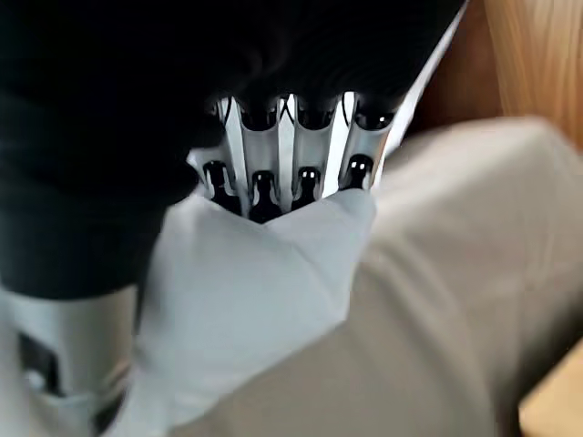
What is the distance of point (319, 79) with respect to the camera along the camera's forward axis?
0.249 feet

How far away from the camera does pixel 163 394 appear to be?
10.4 centimetres

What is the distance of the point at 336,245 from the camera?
11.3 centimetres

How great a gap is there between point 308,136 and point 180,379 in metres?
0.11

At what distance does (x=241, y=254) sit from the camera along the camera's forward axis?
0.10 metres

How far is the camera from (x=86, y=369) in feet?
0.23

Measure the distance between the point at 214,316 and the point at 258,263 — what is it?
0.076ft

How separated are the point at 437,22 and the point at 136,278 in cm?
9.3

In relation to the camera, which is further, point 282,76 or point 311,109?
point 311,109

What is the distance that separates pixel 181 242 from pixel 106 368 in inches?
1.53

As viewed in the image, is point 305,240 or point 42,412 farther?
point 305,240

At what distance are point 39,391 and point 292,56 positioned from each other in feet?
0.34

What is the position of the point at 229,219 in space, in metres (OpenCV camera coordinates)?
(-0.017, -0.004, 0.102)

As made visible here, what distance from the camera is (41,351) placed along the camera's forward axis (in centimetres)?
6.5

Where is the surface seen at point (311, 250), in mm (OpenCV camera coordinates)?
(13, 7, 109)

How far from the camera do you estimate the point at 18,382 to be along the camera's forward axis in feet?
0.24

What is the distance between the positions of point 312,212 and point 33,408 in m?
0.10

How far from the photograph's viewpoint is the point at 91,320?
0.07 meters

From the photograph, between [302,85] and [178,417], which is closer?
[302,85]

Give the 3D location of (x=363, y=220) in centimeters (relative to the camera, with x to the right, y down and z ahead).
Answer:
(3.6, -0.5, 12.0)

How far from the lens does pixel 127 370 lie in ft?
0.28
